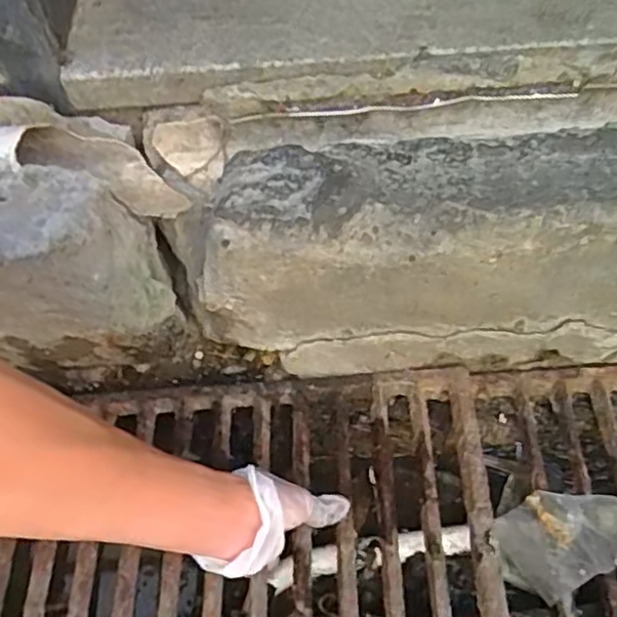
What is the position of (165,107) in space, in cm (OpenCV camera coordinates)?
(-12.1, -17.2, 60.2)

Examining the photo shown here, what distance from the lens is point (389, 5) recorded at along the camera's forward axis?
1.930ft

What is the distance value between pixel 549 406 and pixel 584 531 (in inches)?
4.96

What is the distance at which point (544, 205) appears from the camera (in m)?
0.448

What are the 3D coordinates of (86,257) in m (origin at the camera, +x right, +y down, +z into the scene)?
(-0.156, -0.035, 0.493)

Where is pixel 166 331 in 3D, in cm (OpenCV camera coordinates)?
(-11.6, 2.0, 56.2)

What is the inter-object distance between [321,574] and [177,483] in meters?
0.229

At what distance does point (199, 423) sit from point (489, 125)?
36.9 centimetres

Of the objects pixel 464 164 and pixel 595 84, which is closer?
pixel 464 164

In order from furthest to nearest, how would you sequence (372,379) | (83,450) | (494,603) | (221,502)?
(372,379), (494,603), (221,502), (83,450)

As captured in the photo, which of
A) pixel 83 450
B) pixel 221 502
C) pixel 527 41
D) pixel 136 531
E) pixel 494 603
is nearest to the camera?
pixel 83 450

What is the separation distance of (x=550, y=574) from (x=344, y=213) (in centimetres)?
32.1

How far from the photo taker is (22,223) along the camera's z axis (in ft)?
1.610

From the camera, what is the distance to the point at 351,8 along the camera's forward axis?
595mm

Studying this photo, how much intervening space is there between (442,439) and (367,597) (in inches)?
6.13

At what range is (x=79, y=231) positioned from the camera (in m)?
0.491

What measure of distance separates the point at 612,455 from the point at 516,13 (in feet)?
1.255

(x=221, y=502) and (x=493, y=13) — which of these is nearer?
(x=221, y=502)

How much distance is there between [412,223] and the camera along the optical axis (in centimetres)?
46.6

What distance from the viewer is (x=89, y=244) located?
49.4cm

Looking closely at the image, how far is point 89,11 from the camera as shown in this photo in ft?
2.094

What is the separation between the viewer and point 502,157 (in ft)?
1.558

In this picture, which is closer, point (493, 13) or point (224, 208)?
point (224, 208)
